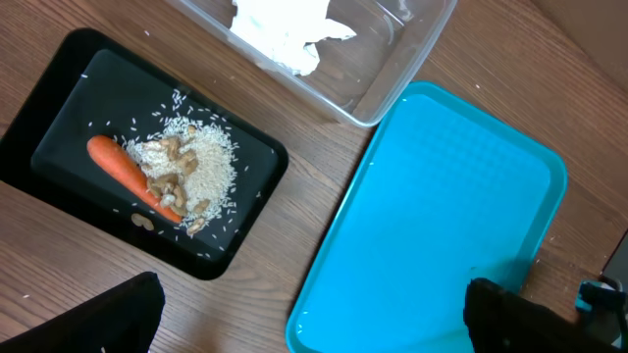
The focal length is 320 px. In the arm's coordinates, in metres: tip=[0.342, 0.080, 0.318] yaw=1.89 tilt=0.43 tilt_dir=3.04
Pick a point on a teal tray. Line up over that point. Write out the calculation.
Teal tray: pixel (458, 186)
Where the gripper would land: (268, 187)
Gap right in the picture ≈ 0.270 m
Gap up in the picture ≈ -0.001 m
Picture right, in the arm's axes = (cos(yaw), sin(yaw)) = (cos(1.89), sin(1.89)) = (-0.314, 0.949)
Picture up, in the arm's axes = (-sin(yaw), cos(yaw)) = (-0.949, -0.314)
Move = gap right * picture right + gap up * picture up = 0.270 * (-0.314, 0.949) + (-0.001) * (-0.949, -0.314) = (-0.084, 0.257) m
Goal = tip + move = (0.342, 0.080) + (-0.084, 0.257) = (0.258, 0.337) m
Distance to move = sqrt((-0.084)^2 + 0.257^2) = 0.270 m
Lined up already (within 0.02 m)? 0.270 >= 0.02, so no
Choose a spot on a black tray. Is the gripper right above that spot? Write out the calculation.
Black tray: pixel (99, 87)
Where the gripper would land: (268, 187)
Gap right in the picture ≈ -0.196 m
Gap up in the picture ≈ 0.120 m
Picture right, in the arm's axes = (cos(yaw), sin(yaw)) = (cos(1.89), sin(1.89)) = (-0.314, 0.949)
Picture up, in the arm's axes = (-sin(yaw), cos(yaw)) = (-0.949, -0.314)
Move = gap right * picture right + gap up * picture up = -0.196 * (-0.314, 0.949) + 0.120 * (-0.949, -0.314) = (-0.052, -0.224) m
Goal = tip + move = (0.342, 0.080) + (-0.052, -0.224) = (0.290, -0.144) m
Distance to move = sqrt((-0.052)^2 + (-0.224)^2) = 0.230 m
Lined up (within 0.02 m)? 0.230 >= 0.02, so no
